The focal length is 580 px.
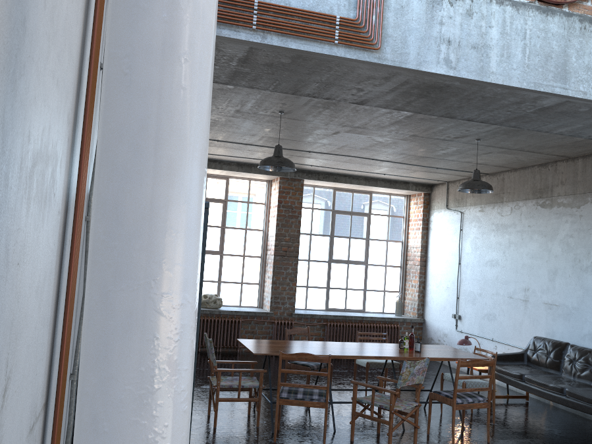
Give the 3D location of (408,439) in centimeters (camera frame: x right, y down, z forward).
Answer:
(132, 254, 688)

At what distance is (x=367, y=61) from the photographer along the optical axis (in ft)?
13.3

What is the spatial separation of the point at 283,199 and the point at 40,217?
443 inches

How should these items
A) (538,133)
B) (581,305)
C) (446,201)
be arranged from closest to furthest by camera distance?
1. (538,133)
2. (581,305)
3. (446,201)

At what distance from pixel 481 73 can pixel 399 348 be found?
4530mm

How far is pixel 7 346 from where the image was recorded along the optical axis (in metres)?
1.03

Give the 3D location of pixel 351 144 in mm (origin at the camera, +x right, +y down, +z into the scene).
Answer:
(895, -1252, 9430)

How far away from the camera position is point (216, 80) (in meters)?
4.78

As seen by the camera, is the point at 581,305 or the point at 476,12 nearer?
the point at 476,12

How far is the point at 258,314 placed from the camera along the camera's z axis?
1218cm

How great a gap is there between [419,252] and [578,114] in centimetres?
856

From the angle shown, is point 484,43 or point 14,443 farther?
point 484,43

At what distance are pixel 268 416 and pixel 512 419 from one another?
344cm

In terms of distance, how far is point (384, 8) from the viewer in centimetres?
411

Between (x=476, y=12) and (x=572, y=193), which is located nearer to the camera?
(x=476, y=12)

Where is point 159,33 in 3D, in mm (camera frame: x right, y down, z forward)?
(-175, -242, 743)

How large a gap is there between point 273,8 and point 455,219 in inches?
366

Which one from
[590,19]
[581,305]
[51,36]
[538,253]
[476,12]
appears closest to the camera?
[51,36]

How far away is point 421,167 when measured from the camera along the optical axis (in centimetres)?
1119

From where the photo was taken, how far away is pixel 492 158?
976 centimetres

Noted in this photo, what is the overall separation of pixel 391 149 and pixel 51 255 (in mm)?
8509

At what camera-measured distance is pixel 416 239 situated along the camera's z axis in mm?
13622

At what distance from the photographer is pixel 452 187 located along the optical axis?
12.6 m
